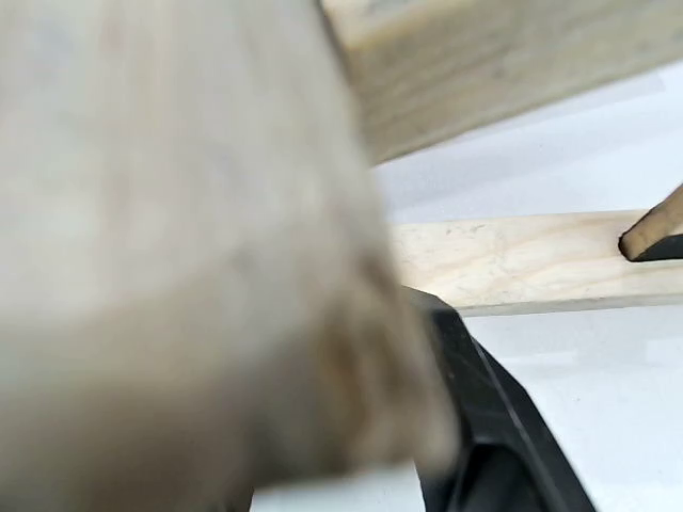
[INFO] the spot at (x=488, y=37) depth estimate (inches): 2.6
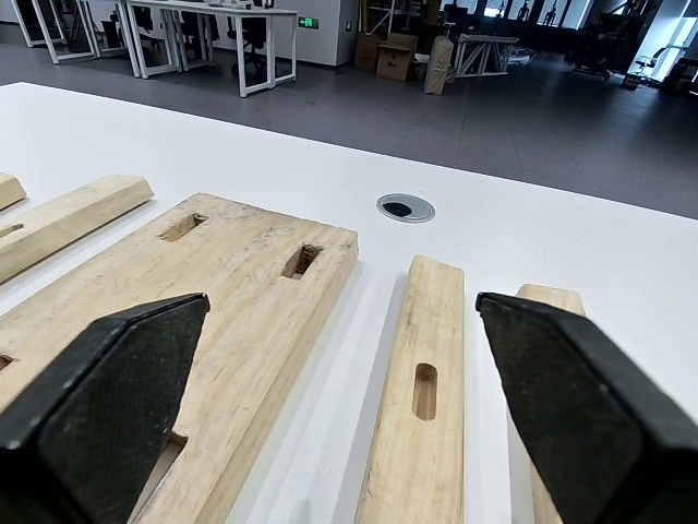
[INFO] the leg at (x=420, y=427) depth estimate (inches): 5.6
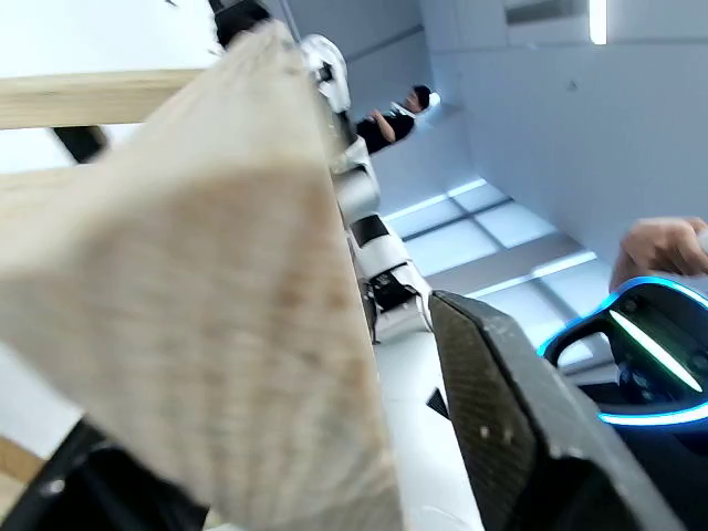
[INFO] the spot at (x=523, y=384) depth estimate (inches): 2.2
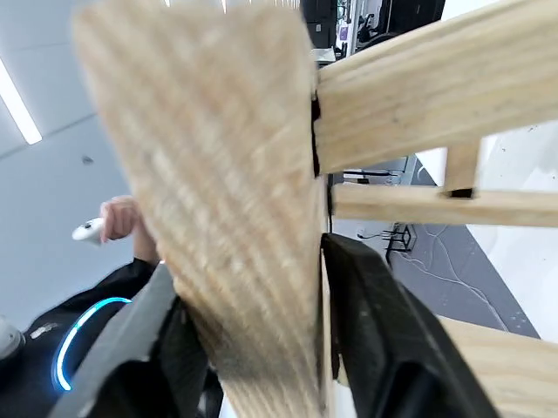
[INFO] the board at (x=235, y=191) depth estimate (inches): 2.2
